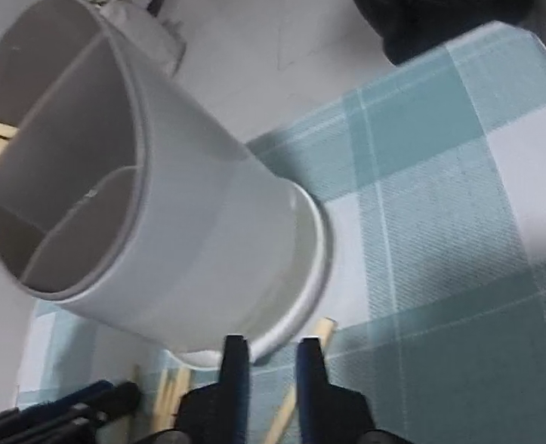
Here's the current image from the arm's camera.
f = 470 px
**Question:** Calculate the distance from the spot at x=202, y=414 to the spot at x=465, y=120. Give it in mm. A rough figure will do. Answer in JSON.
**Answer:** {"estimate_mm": 198}

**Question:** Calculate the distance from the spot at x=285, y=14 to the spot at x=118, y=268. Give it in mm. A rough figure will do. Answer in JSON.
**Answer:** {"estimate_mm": 1337}

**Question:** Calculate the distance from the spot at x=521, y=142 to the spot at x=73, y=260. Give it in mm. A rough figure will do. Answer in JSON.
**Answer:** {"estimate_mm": 207}

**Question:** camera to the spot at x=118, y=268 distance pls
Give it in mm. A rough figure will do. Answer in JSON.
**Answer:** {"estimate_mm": 158}

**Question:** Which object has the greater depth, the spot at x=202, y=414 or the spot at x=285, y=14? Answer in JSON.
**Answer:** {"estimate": "spot at x=285, y=14"}

